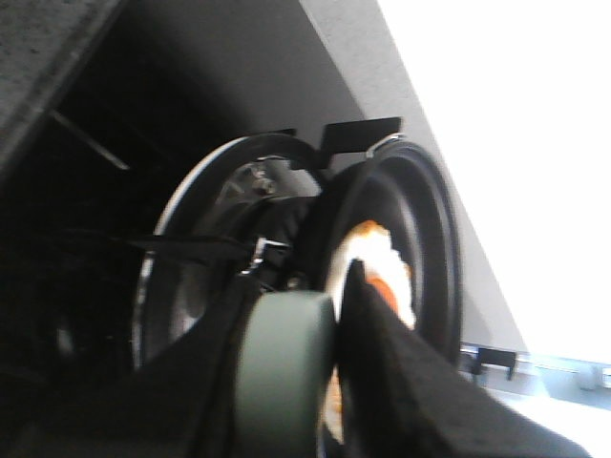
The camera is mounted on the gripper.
Give the depth of the surface at column 395, row 385 relative to the camera.
(a) 147 millimeters (b) 69 millimeters (c) 312 millimeters (d) 665 millimeters
-> b
Tell me if the surface at column 332, row 283 is beyond 300 millimeters from the camera.
(a) Yes (b) No
-> b
The surface at column 236, row 329: less than 200 millimeters from camera?
(a) No (b) Yes
-> b
Estimate the camera's range to the surface at column 5, row 321.
(a) 98 millimeters (b) 247 millimeters (c) 392 millimeters (d) 156 millimeters
-> d
If I'm looking through this camera, how far away is the surface at column 64, row 178?
(a) 97 millimeters (b) 174 millimeters
-> b
